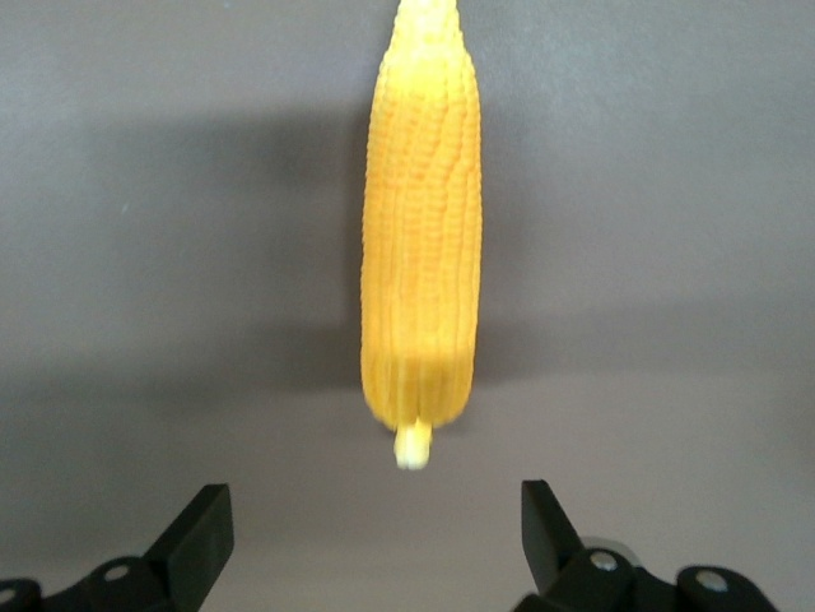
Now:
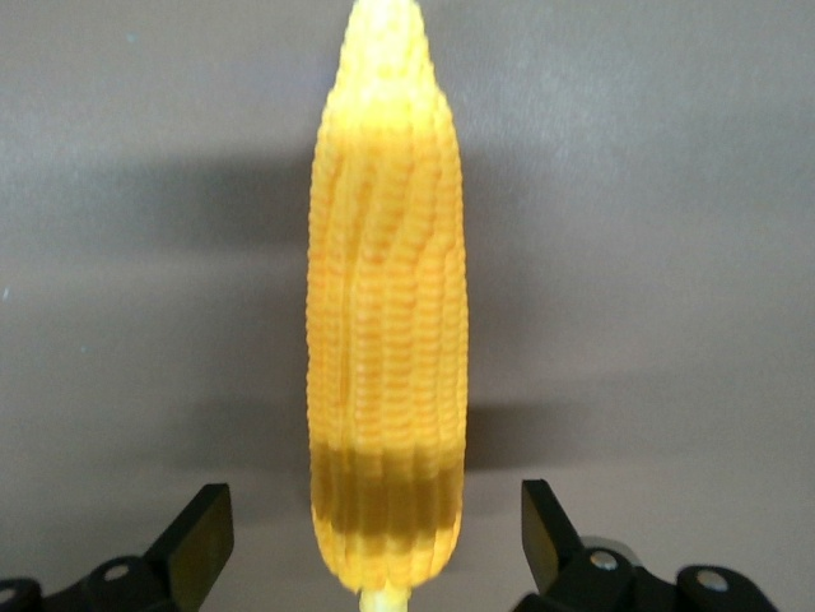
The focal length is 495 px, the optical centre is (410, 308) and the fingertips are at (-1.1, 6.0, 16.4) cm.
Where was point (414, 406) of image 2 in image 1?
[442, 284]
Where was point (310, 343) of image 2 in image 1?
[365, 242]
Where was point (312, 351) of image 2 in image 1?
[367, 247]
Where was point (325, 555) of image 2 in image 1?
[369, 402]
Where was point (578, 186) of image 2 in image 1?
[569, 128]
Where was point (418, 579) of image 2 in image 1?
[438, 421]
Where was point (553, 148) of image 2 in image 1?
[549, 96]
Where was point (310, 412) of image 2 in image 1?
[363, 294]
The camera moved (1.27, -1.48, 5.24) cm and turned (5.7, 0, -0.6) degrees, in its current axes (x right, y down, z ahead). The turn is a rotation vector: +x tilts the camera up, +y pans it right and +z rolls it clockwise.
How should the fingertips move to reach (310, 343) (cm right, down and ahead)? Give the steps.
Same point in image 1: (365, 242)
Lens distortion: small
With the camera's turn undone = (365, 242) rotated by (-5.7, 0, 0.6) degrees = (366, 291)
Shift in x = 366 - 310 = 56 px
Pixels from centre = 366 - 410 = -44 px
Depth = (focal length * move right - pixels from centre * move ahead) / shift = (495 * 1.27 - (-44) * 5.24) / 56 = (628.65 - (-230.56)) / 56 = 859.21 / 56 = 15.3 cm
Right of the camera = (x - centre x) * depth / focal length = (310 - 410) * 15.3 / 495 = -3.1 cm
Down from the camera = (y - centre y) * depth / focal length = (343 - 308) * 15.3 / 495 = 1.1 cm
Offset = (right, down, depth) - fingertips = (-3.1, 1.1, 15.3) - (-1.1, 6.0, 16.4) = (-2.0, -4.9, -1.1) cm
Between the fingers? no
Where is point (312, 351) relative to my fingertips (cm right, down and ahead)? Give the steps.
Same point in image 1: (367, 247)
Lens distortion: small
With the camera's turn undone = (367, 247) rotated by (-5.7, 0, 0.6) degrees = (368, 296)
Shift in x = 368 - 312 = 56 px
Pixels from centre = 368 - 410 = -42 px
Depth = (focal length * move right - pixels from centre * move ahead) / shift = (495 * 1.27 - (-42) * 5.24) / 56 = (628.65 - (-220.08)) / 56 = 848.73 / 56 = 15.2 cm
Right of the camera = (x - centre x) * depth / focal length = (312 - 410) * 15.2 / 495 = -3.0 cm
Down from the camera = (y - centre y) * depth / focal length = (351 - 308) * 15.2 / 495 = 1.3 cm
Offset = (right, down, depth) - fingertips = (-3.0, 1.3, 15.2) - (-1.1, 6.0, 16.4) = (-1.9, -4.7, -1.2) cm
Between the fingers? no
